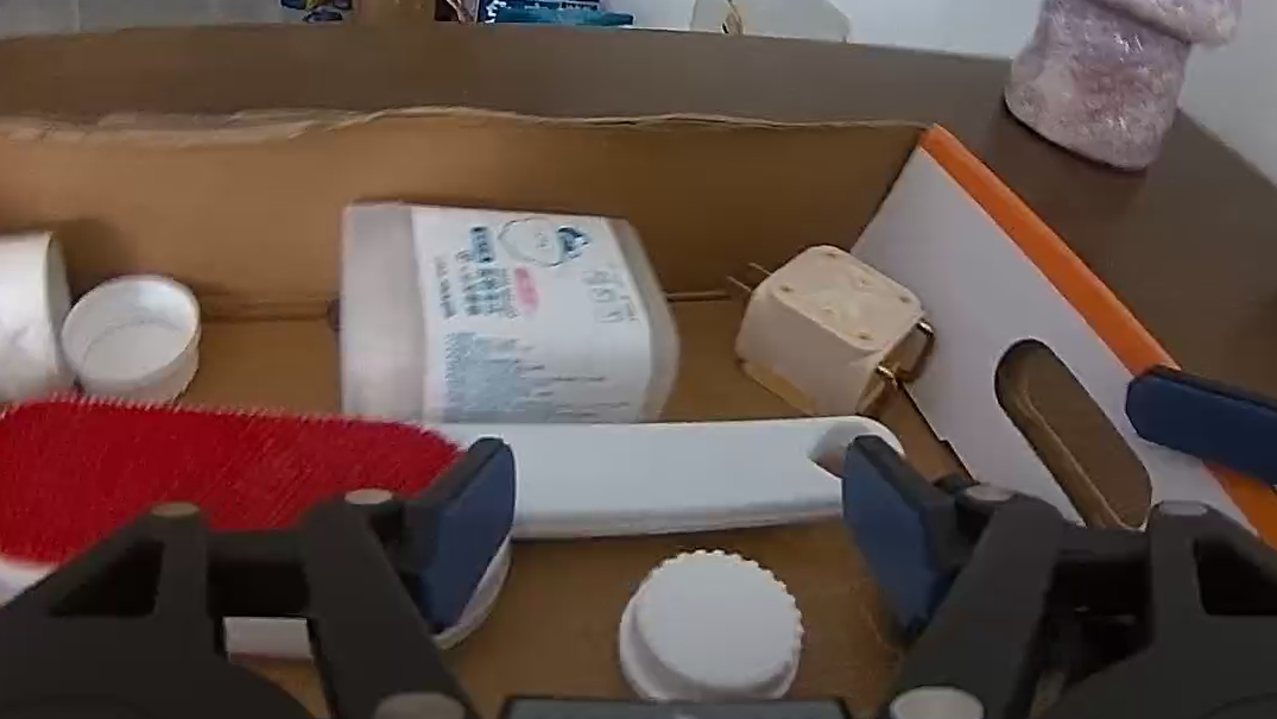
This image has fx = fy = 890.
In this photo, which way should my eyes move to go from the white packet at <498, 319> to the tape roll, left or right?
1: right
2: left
2
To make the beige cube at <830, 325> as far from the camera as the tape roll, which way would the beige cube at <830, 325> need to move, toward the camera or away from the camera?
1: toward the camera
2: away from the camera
1
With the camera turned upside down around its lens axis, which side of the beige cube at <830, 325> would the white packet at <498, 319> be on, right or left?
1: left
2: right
2
